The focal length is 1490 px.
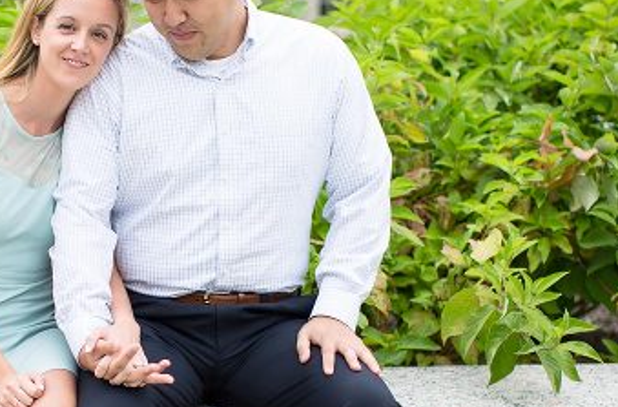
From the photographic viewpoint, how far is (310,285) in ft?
13.7

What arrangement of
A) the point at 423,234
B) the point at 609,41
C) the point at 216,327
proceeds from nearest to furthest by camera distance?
the point at 216,327
the point at 423,234
the point at 609,41

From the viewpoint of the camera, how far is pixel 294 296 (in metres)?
3.79

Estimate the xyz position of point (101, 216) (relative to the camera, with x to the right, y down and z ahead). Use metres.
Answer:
(-0.50, 0.03, 3.60)

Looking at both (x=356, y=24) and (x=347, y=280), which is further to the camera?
(x=356, y=24)

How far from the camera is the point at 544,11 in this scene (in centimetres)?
524

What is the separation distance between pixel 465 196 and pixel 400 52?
604 mm

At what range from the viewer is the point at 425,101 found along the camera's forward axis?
15.4ft

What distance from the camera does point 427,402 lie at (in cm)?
367

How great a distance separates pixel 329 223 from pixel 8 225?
3.32 ft

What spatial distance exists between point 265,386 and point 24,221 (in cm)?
72

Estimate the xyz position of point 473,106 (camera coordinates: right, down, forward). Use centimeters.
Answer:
(50, -29, 465)

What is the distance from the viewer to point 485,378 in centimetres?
390

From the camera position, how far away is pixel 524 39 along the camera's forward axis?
503 centimetres

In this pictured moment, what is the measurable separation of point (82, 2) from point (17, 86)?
0.88ft

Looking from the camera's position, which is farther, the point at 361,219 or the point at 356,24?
the point at 356,24

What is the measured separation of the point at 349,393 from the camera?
3.41m

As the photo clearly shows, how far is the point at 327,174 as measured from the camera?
3847mm

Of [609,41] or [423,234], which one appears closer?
[423,234]

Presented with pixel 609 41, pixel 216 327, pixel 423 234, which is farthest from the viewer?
pixel 609 41

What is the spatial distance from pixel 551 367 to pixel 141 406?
1.03 m

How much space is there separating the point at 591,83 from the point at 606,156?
0.37 m

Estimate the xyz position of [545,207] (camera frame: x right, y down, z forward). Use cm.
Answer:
(67, 1, 434)
